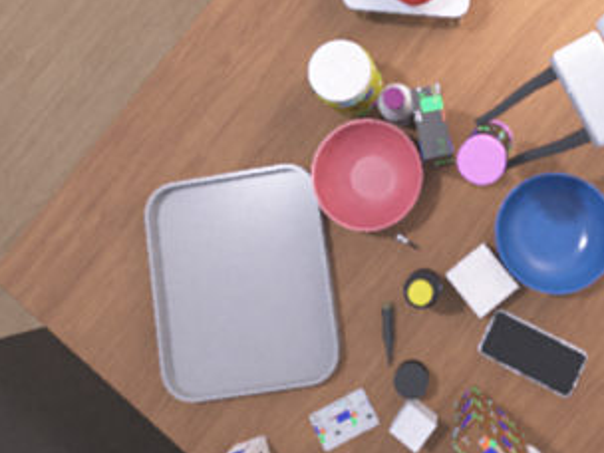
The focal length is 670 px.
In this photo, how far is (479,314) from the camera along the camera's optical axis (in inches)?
35.98

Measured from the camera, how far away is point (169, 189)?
3.457 feet

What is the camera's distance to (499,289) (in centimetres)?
90.7

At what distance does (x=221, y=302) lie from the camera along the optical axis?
40.81 inches

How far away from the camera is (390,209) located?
3.149 ft

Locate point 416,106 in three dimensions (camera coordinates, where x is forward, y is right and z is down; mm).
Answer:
(795, 138, -146)

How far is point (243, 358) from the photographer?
1029 mm

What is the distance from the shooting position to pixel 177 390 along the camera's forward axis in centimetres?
104.0

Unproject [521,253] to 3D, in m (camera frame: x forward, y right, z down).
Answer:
(0.925, 0.310, 0.040)

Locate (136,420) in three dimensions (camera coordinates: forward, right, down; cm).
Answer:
(139.6, -30.4, 36.0)

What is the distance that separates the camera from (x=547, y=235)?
92.1cm

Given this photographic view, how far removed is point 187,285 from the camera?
3.441ft
